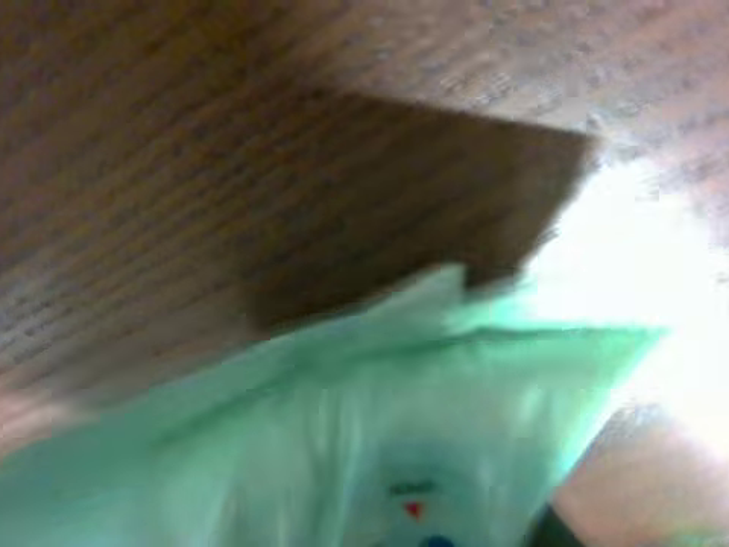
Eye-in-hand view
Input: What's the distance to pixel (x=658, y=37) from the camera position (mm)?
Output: 66
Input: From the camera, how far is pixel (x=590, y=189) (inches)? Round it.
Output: 3
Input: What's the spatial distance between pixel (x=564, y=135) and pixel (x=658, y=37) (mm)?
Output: 16
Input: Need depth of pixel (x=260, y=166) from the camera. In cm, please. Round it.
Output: 7
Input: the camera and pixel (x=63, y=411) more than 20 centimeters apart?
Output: No
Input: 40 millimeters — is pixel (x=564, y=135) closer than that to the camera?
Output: No
